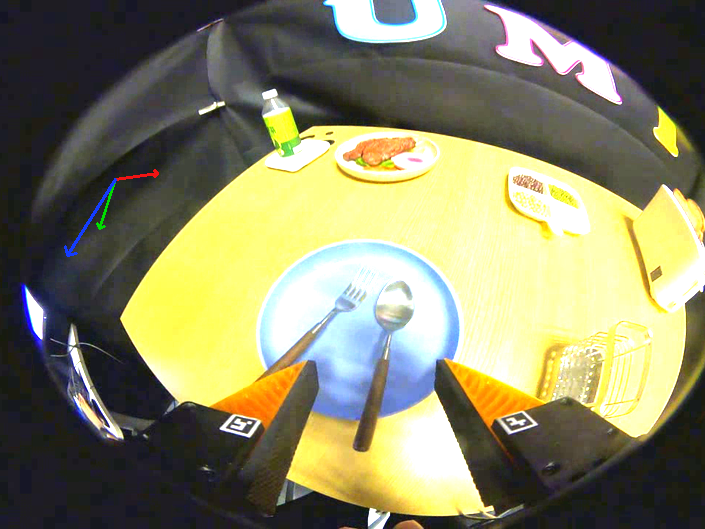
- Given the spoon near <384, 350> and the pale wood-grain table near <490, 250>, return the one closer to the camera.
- The spoon.
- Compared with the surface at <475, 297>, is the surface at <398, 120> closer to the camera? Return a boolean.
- False
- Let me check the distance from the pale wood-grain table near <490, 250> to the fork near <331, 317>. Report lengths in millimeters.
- 214 millimetres.
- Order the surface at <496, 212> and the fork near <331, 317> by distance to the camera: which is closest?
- The fork near <331, 317>.
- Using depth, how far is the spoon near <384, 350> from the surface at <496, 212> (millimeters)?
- 280 millimetres.
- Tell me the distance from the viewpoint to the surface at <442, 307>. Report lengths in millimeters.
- 222 millimetres.
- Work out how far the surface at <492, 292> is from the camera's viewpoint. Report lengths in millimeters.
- 231 millimetres.
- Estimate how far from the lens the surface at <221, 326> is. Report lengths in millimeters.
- 265 millimetres.
